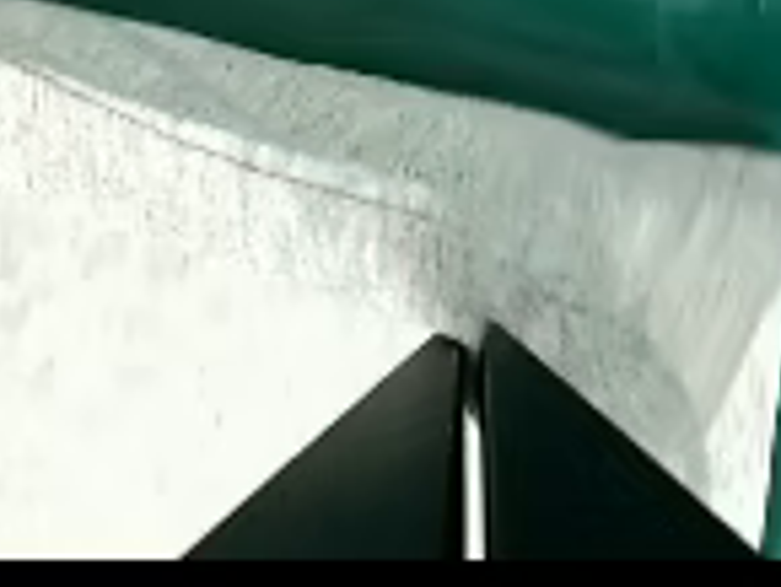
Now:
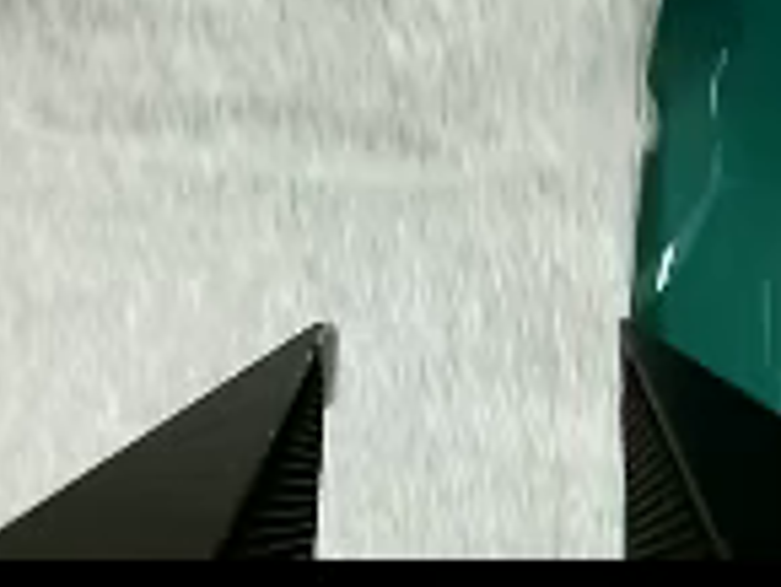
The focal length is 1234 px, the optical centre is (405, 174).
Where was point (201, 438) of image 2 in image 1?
on the gripper
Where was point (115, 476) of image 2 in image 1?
on the gripper
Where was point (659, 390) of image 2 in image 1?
on the gripper
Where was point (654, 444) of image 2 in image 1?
on the gripper
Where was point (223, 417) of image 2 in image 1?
on the gripper
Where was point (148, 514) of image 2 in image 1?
on the gripper
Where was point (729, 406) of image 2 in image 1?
on the gripper
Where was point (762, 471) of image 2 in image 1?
on the gripper
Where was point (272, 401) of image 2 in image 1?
on the gripper
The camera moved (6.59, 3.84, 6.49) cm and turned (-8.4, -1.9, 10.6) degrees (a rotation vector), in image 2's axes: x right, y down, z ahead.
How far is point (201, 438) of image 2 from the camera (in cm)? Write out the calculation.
Same point in image 1: it moves with the camera, so can't triangulate
Depth ≈ 12.7 cm
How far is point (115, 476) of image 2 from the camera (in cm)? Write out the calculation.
Same point in image 1: it moves with the camera, so can't triangulate
Depth ≈ 11.9 cm
